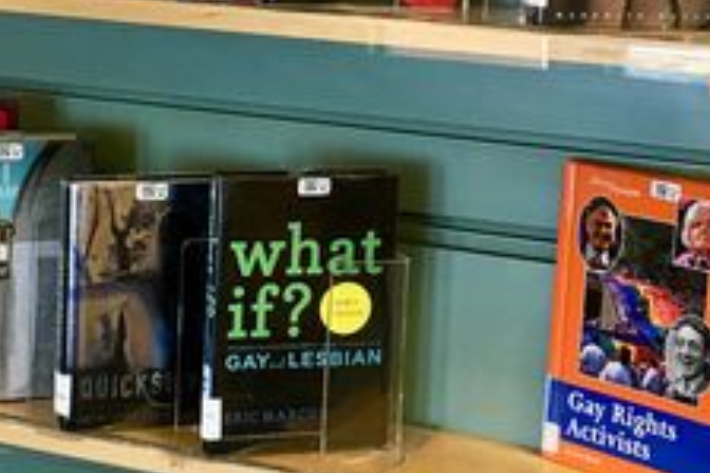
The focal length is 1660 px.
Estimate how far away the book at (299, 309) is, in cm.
171.1
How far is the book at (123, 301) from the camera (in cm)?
176.9
